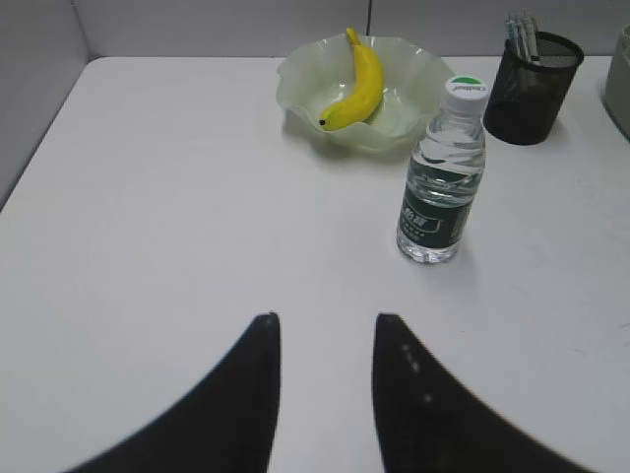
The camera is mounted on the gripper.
Question: Locate the bottle and estimate the distance from the camera (mm). Don't guess: give 'N/A' if it isn't shown.
Answer: (442, 188), 384 millimetres

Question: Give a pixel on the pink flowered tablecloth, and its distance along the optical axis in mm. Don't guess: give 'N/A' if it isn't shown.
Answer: N/A

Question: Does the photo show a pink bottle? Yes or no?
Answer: no

